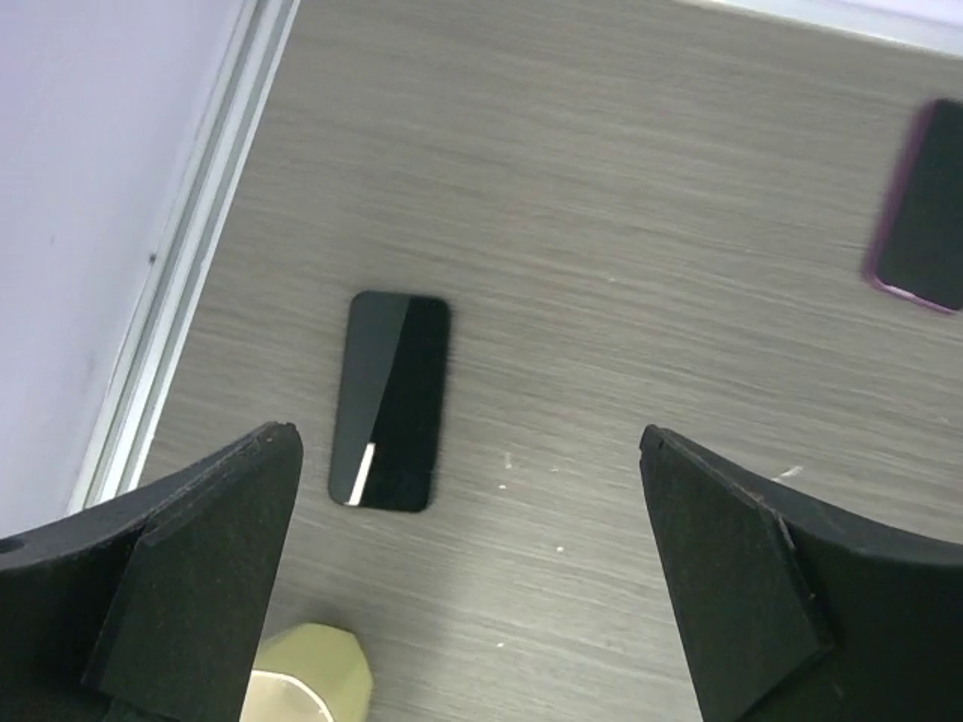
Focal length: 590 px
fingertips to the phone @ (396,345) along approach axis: 7.3 inches
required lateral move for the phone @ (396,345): left
